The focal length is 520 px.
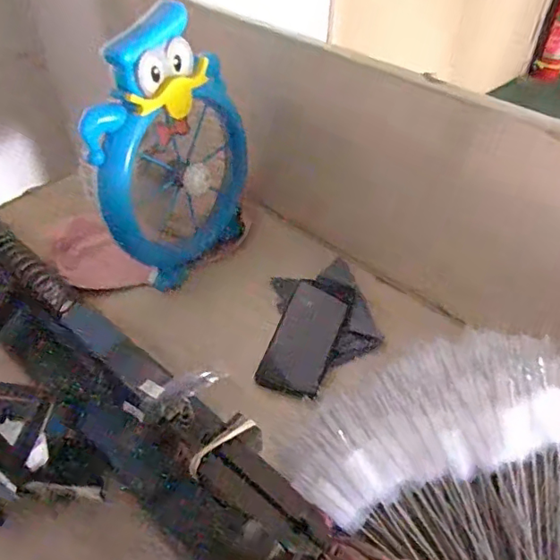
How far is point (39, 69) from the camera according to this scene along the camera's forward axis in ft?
3.97

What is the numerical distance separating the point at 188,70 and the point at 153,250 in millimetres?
221

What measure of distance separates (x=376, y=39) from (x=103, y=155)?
6.007 ft

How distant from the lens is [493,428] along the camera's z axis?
37.8 cm

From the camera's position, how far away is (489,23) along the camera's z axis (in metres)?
2.45

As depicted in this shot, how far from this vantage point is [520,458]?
14.70 inches

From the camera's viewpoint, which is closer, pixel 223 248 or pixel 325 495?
pixel 325 495

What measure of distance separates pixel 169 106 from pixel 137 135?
0.05 m

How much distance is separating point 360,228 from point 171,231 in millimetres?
258

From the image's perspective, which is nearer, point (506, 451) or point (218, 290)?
point (506, 451)

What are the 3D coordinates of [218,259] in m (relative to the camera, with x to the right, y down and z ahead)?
(-0.087, -0.027, 0.744)

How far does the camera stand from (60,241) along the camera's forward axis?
743 mm

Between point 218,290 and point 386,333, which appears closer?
point 386,333

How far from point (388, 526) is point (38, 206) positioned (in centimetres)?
69.2

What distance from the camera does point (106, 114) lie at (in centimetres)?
55.7

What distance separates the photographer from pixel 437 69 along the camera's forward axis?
235.4 cm

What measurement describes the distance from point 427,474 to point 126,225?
429 millimetres

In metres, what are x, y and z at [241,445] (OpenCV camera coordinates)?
(-0.028, 0.121, 0.375)

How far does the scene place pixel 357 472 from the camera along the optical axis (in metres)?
0.40

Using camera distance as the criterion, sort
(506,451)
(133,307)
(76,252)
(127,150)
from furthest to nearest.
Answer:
(76,252) → (133,307) → (127,150) → (506,451)

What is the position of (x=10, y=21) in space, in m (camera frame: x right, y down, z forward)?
(-0.548, -0.524, 1.096)

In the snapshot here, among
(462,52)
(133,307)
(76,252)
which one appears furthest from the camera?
(462,52)

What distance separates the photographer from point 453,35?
2.23 metres
